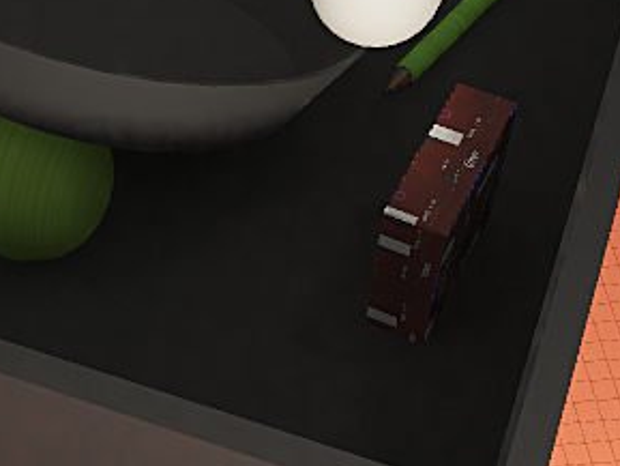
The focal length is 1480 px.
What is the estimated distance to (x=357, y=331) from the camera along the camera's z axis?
656 millimetres

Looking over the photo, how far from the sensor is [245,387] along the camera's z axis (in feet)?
2.08

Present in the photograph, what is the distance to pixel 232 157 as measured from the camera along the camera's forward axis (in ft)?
2.35

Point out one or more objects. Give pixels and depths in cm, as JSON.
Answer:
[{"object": "box", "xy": [438, 213], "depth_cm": 60.0}, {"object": "marker", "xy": [460, 20], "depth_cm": 76.7}]

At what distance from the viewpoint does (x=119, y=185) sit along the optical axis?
27.56 inches

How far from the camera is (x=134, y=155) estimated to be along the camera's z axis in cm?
71.2

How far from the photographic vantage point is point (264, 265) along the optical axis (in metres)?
0.68

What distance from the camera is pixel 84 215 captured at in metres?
0.63
